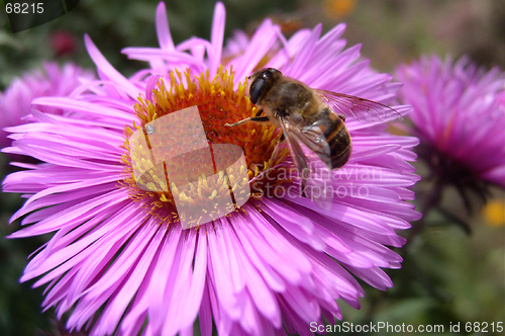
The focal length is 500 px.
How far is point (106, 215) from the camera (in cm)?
4.8
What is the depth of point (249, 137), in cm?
5.1
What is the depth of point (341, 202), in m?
0.046
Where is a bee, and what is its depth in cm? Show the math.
Pixel: (310, 118)
Edge pixels: (247, 92), (397, 116)
Apparent span = sqrt((397 - 247)**2 + (116 - 92)**2) = 152 px
Real span ~ 1.5 cm
Depth = focal length * real span / apparent span = 500 * 1.5 / 152 = 4.9 cm
